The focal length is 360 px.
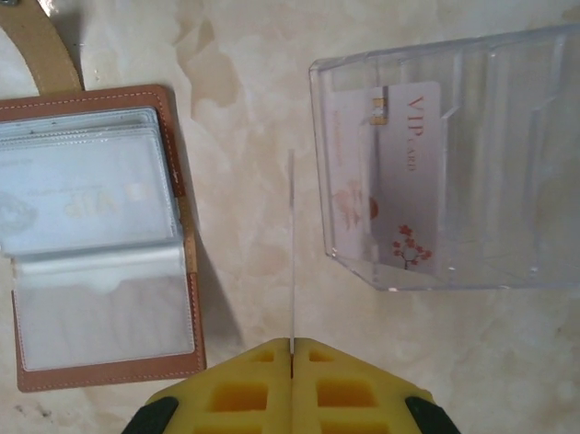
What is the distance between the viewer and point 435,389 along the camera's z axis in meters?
0.245

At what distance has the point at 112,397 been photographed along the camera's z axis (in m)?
0.241

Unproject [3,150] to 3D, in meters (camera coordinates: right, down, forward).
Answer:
(-0.139, -0.032, 0.174)

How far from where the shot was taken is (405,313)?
0.225 metres

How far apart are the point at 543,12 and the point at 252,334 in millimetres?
232

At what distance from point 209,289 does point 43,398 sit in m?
0.142

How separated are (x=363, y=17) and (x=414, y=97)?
0.181 ft

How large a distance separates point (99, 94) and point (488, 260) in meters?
0.232

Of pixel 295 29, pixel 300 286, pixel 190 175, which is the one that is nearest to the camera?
pixel 295 29

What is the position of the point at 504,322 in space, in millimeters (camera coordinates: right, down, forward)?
(137, 68, 229)

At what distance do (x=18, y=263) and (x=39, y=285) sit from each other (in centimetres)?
1.6

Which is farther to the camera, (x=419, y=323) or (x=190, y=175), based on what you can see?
(x=419, y=323)

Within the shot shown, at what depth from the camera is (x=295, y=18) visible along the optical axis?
17.2 centimetres

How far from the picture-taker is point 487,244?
211 millimetres

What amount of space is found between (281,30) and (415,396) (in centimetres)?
16.6

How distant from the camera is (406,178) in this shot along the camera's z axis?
16.2 cm

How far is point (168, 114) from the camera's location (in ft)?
0.594

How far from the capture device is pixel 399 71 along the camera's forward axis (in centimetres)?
18.0

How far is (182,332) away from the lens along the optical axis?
0.197 meters

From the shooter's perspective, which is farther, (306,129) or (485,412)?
(485,412)

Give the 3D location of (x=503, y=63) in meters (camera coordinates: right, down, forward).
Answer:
(0.107, -0.077, 0.180)

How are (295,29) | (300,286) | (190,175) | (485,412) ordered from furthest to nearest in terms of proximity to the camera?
1. (485,412)
2. (300,286)
3. (190,175)
4. (295,29)

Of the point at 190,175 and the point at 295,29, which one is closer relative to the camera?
the point at 295,29
